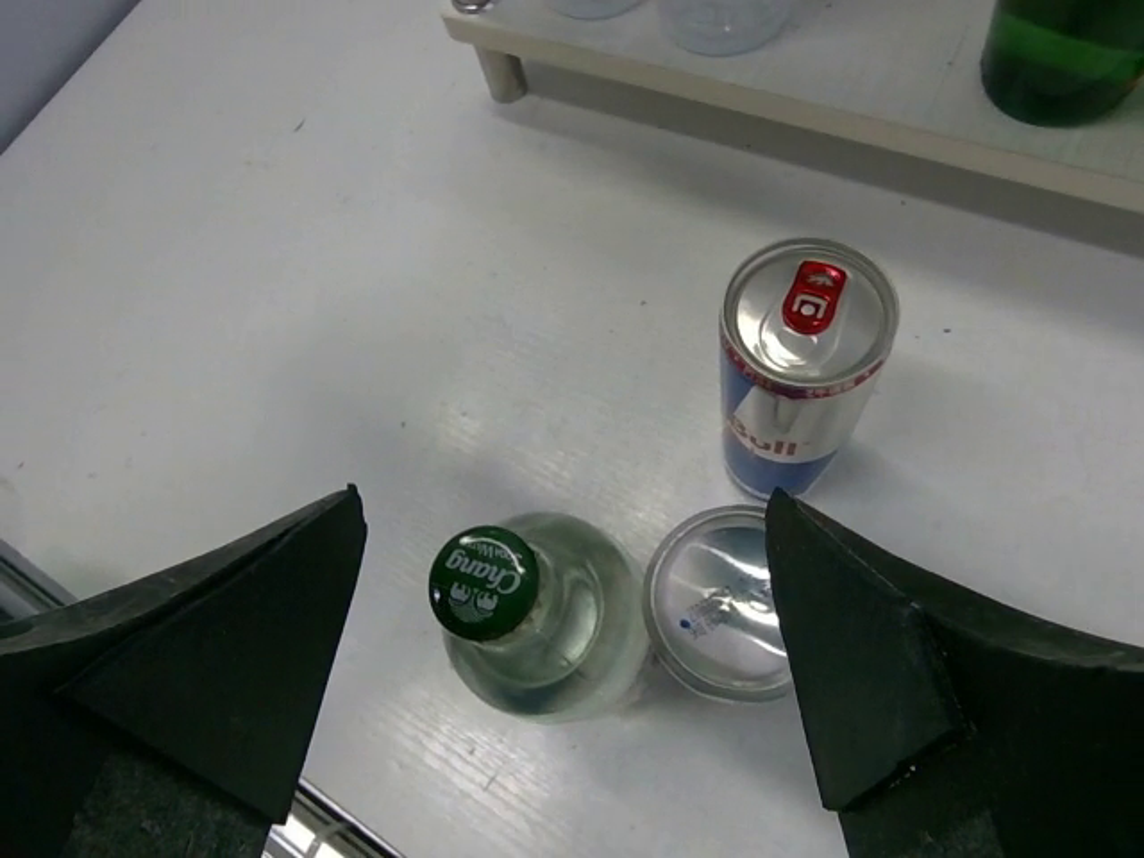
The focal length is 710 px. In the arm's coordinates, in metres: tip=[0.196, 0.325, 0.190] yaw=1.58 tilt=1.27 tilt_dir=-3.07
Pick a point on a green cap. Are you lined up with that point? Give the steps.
Green cap: pixel (487, 571)
Where the gripper would land if lowered straight down: (606, 558)
Offset right in the image ≈ -0.018 m
Offset up in the image ≈ -0.011 m
Image right, in the arm's axes = (cos(yaw), sin(yaw)) = (cos(1.58), sin(1.58)) = (-0.009, 1.000)
Image up, in the arm's axes = (-sin(yaw), cos(yaw)) = (-1.000, -0.009)
Move = offset right × image right + offset up × image up = -0.018 × (-0.009, 1.000) + (-0.011) × (-1.000, -0.009) = (0.011, -0.018) m
Goal = tip + move = (0.196, 0.325) + (0.011, -0.018) = (0.207, 0.307) m
Distance to move = √(0.011² + (-0.018)²) = 0.021 m
Lined up (within 0.02 m)? 0.021 ≥ 0.02, so no
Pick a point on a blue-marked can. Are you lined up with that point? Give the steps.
Blue-marked can: pixel (808, 322)
Where the gripper would land if lowered straight down: (606, 558)
Offset right in the image ≈ 0.062 m
Offset up in the image ≈ 0.067 m
Image right, in the arm's axes = (cos(yaw), sin(yaw)) = (cos(1.58), sin(1.58)) = (-0.009, 1.000)
Image up, in the arm's axes = (-sin(yaw), cos(yaw)) = (-1.000, -0.009)
Move = offset right × image right + offset up × image up = 0.062 × (-0.009, 1.000) + 0.067 × (-1.000, -0.009) = (-0.068, 0.061) m
Goal = tip + move = (0.196, 0.325) + (-0.068, 0.061) = (0.128, 0.386) m
Distance to move = √((-0.068)² + 0.061²) = 0.091 m
Lined up (within 0.02 m)? 0.091 ≥ 0.02, so no
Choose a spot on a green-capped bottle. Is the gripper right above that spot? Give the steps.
Green-capped bottle: pixel (1062, 61)
Where the gripper would land if lowered straight down: (606, 558)
Offset right in the image ≈ 0.173 m
Offset up in the image ≈ 0.191 m
Image right, in the arm's axes = (cos(yaw), sin(yaw)) = (cos(1.58), sin(1.58)) = (-0.009, 1.000)
Image up, in the arm's axes = (-sin(yaw), cos(yaw)) = (-1.000, -0.009)
Move = offset right × image right + offset up × image up = 0.173 × (-0.009, 1.000) + 0.191 × (-1.000, -0.009) = (-0.193, 0.171) m
Goal = tip + move = (0.196, 0.325) + (-0.193, 0.171) = (0.003, 0.496) m
Distance to move = √((-0.193)² + 0.171²) = 0.258 m
Lined up (within 0.02 m)? 0.258 ≥ 0.02, so no
